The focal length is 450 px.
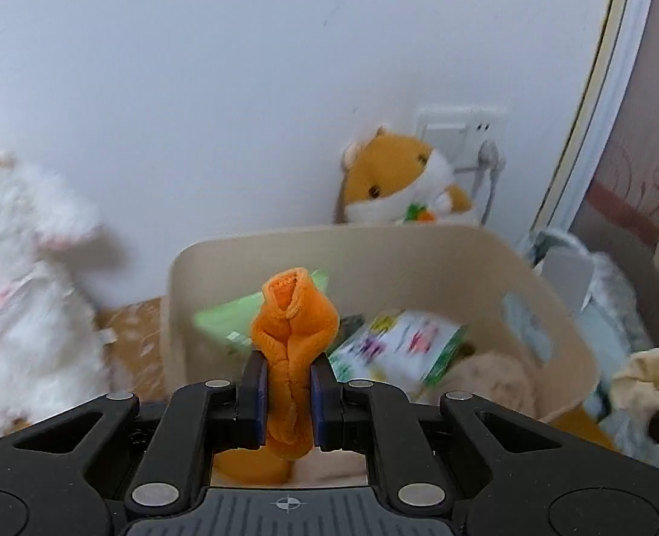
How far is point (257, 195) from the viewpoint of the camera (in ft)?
1.421

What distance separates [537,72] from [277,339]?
1.972 ft

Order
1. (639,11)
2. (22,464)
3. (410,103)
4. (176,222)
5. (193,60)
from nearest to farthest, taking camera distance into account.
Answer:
(22,464) → (193,60) → (176,222) → (410,103) → (639,11)

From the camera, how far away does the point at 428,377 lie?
10.53 inches

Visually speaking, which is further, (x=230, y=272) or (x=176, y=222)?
(x=176, y=222)

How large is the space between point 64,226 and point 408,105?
0.364 metres

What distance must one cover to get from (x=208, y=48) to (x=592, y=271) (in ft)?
1.589

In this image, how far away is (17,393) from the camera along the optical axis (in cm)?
26.1

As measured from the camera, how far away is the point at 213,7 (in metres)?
0.293

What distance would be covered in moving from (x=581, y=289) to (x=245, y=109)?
0.449m

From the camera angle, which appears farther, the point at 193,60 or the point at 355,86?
the point at 355,86

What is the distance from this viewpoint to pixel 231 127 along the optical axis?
37.0cm

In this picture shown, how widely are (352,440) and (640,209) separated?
771mm

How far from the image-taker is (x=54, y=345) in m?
0.251

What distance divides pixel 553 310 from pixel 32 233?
39.6 cm

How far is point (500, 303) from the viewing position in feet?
1.337

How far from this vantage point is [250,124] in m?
0.379

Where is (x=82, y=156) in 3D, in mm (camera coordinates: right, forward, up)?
(-194, 311, 88)

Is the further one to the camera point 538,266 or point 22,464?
point 538,266

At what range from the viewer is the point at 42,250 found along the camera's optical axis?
0.827 ft

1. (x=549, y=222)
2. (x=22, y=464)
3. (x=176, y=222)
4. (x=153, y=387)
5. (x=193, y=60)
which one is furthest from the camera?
(x=549, y=222)

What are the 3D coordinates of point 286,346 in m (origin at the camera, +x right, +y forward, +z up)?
(-0.012, 0.125, -0.022)

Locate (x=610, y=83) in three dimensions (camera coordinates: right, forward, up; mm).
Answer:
(481, 603, 301)
